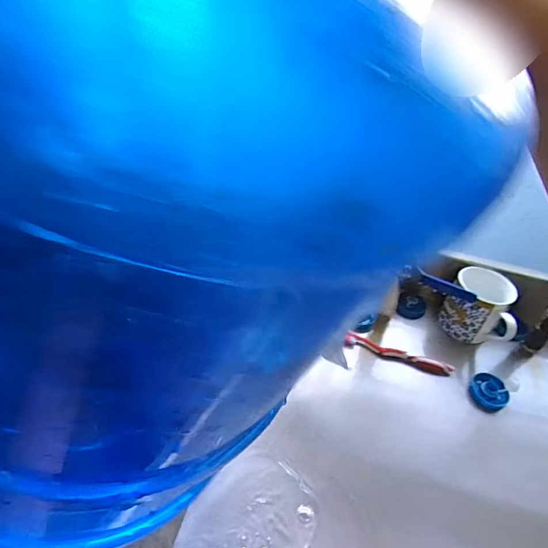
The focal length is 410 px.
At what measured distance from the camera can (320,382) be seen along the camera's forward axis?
63.0 cm

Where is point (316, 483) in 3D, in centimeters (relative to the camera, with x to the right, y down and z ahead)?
(5.2, 25.9, 50.6)

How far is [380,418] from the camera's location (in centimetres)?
60.7

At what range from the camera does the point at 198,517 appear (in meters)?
0.465

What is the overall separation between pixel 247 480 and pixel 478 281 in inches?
19.66

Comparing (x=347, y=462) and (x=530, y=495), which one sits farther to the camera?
(x=530, y=495)

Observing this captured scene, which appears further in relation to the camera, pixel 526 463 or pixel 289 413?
pixel 526 463

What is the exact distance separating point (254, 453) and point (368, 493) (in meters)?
0.147

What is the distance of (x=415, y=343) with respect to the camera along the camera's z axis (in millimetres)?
914

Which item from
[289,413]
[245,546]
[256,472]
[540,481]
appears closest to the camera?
[245,546]

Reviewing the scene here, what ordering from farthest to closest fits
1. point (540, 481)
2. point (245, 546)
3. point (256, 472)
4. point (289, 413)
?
point (540, 481) → point (289, 413) → point (256, 472) → point (245, 546)

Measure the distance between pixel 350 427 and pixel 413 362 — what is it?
152 millimetres

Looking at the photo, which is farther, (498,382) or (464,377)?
(464,377)

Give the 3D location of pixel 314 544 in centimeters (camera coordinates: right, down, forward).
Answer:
(4.5, 30.5, 46.2)

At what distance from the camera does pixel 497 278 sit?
67.9cm

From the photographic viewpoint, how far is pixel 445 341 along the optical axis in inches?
28.29

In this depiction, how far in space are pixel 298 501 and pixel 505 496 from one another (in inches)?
16.09

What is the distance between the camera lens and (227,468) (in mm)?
506

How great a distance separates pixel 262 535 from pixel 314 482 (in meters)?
0.086

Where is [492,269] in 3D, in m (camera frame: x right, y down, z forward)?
(0.366, -0.007, 0.685)

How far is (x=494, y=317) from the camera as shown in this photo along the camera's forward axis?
636 mm

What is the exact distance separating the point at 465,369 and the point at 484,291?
0.457 feet

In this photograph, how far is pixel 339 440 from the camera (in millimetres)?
553
